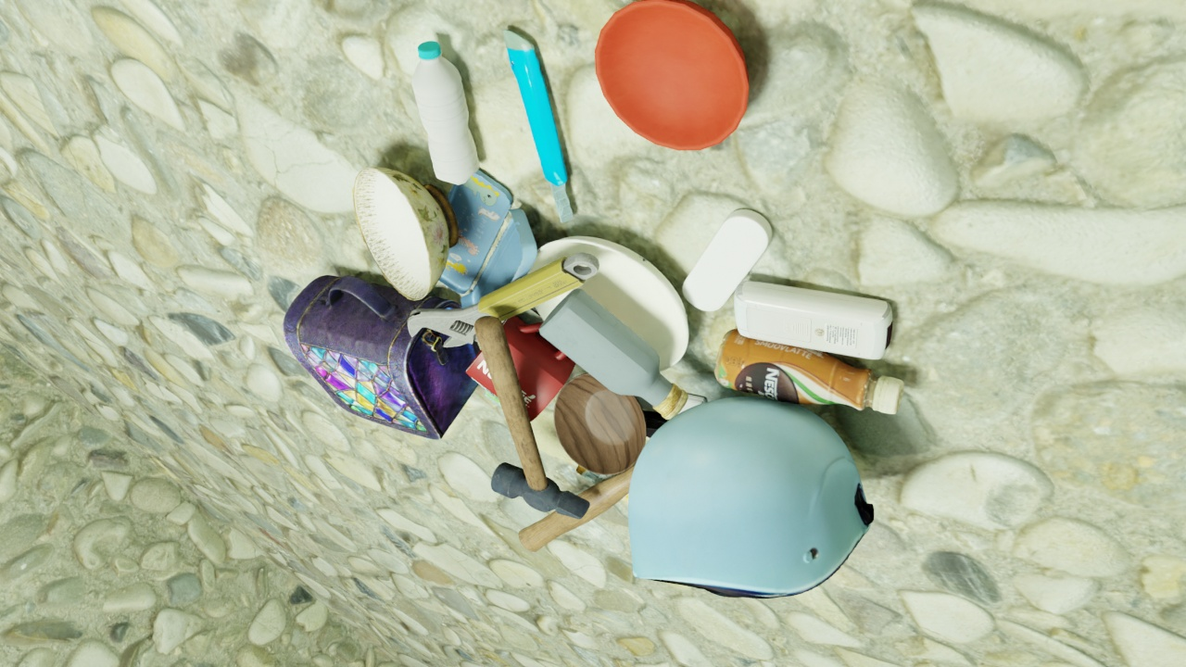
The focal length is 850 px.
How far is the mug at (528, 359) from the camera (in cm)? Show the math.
Edge pixels: (540, 323), (486, 389)
Physical size ~ 9.9 cm
Size in the image = sqrt((540 - 486)**2 + (389 - 323)**2) = 85 px
Depth = focal length * physical size / size in the image = 850 * 9.9 / 85 = 99.0 cm
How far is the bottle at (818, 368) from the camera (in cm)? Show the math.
Edge pixels: (717, 356), (899, 405)
Physical size ~ 17.5 cm
Size in the image = sqrt((899 - 717)**2 + (405 - 356)**2) = 188 px
Depth = focal length * physical size / size in the image = 850 * 17.5 / 188 = 79.1 cm
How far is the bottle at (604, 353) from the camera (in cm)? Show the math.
Edge pixels: (555, 307), (681, 409)
Physical size ~ 16.5 cm
Size in the image = sqrt((681 - 555)**2 + (409 - 307)**2) = 162 px
Depth = focal length * physical size / size in the image = 850 * 16.5 / 162 = 86.6 cm
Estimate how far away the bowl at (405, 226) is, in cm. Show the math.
Edge pixels: (362, 169), (425, 297)
Physical size ~ 14.9 cm
Size in the image = sqrt((425 - 362)**2 + (297 - 169)**2) = 143 px
Depth = focal length * physical size / size in the image = 850 * 14.9 / 143 = 88.6 cm
